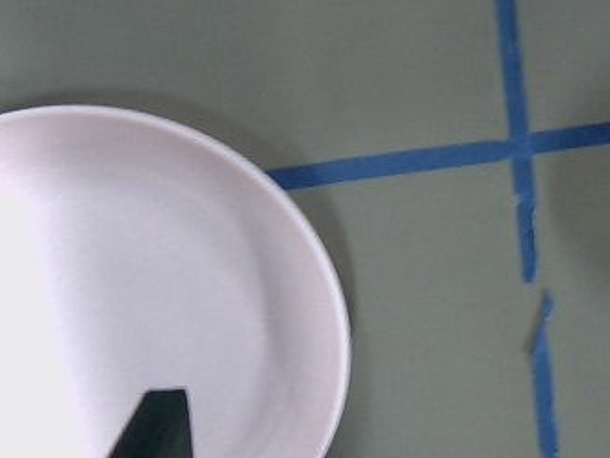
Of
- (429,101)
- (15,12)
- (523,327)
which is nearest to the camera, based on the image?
(15,12)

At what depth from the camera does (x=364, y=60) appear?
13.84 inches

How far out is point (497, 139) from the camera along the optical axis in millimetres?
365

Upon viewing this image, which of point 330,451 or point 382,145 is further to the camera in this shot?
point 330,451

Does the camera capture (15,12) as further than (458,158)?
No

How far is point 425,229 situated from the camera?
0.369 meters

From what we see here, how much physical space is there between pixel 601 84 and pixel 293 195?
0.141 m

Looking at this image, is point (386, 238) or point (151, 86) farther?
point (386, 238)

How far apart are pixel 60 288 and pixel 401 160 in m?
0.146

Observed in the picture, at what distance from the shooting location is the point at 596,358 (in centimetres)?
39.1

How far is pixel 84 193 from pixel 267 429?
122mm

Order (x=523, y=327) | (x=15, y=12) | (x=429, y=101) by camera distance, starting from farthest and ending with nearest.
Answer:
(x=523, y=327) → (x=429, y=101) → (x=15, y=12)

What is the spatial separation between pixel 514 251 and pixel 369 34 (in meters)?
0.114

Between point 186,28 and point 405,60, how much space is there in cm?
8.8

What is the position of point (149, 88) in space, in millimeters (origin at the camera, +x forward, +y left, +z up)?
(345, 60, 55)

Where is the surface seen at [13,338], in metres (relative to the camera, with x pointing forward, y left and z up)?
(0.355, 0.114, -0.043)

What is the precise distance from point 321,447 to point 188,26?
175mm

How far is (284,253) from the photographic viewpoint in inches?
13.67

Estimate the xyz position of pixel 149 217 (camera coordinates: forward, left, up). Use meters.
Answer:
(0.351, 0.061, 0.005)

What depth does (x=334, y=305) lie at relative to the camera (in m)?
0.343

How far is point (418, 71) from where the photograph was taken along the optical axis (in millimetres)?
355

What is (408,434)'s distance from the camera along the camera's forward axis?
0.388 m

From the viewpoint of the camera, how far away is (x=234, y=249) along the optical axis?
0.355 meters
